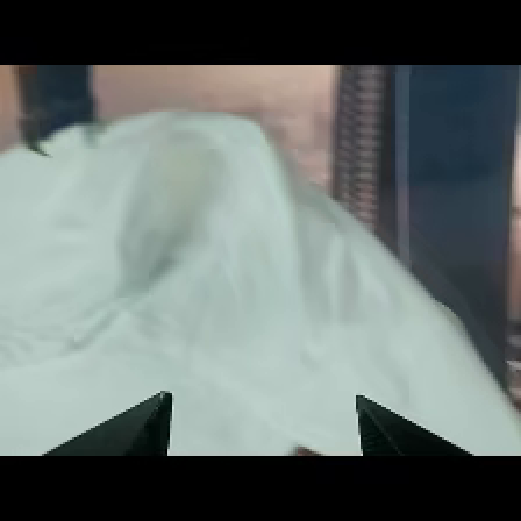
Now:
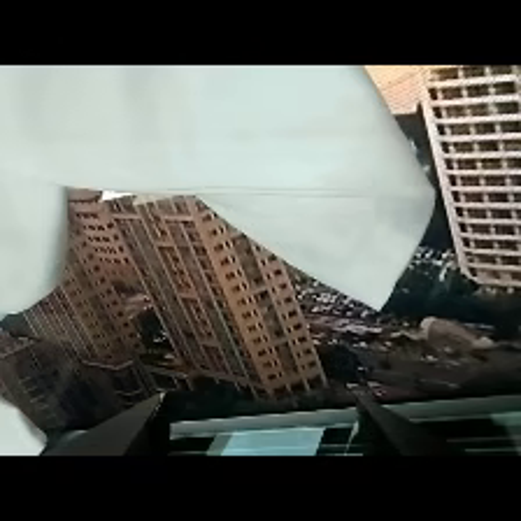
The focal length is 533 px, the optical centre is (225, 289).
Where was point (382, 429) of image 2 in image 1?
on the gripper
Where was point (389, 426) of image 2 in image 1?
on the gripper
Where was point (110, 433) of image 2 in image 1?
on the gripper
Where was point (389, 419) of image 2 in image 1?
on the gripper
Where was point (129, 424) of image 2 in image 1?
on the gripper
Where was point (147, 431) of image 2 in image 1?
on the gripper
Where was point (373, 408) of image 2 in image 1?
on the gripper
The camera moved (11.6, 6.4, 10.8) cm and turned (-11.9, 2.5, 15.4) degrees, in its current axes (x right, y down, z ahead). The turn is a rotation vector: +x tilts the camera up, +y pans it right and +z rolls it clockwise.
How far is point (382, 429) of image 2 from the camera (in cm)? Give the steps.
In image 1: it moves with the camera, so can't triangulate
Depth ≈ 16.5 cm
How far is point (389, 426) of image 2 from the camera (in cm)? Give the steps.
In image 1: it moves with the camera, so can't triangulate
Depth ≈ 16.2 cm
